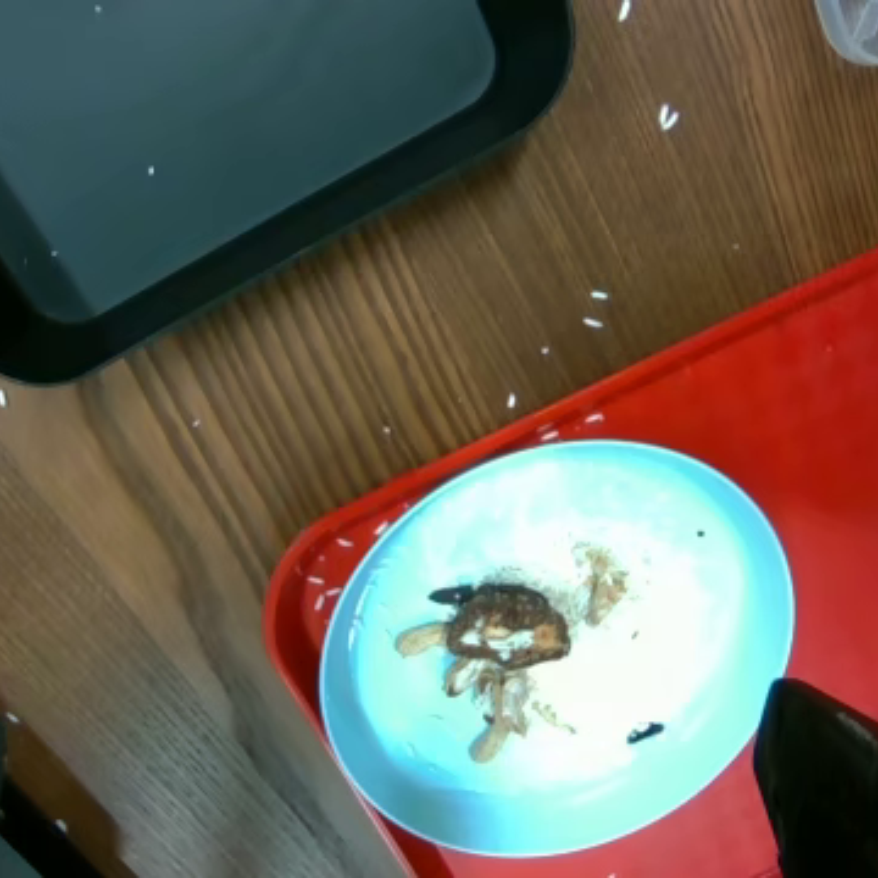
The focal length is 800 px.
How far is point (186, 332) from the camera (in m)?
0.263
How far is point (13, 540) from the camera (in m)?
0.280
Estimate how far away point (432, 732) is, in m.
0.321
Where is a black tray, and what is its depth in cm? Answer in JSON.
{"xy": [45, 345], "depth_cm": 24.3}
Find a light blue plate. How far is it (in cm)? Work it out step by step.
Location: (559, 796)
Endpoints: (328, 725), (788, 572)
Apparent span = √((788 - 328)² + (725 - 572)²) = 485 px
True span ≈ 18.4 cm
Depth = focal length × true span / apparent span = 800 × 18.4 / 485 = 30.4 cm
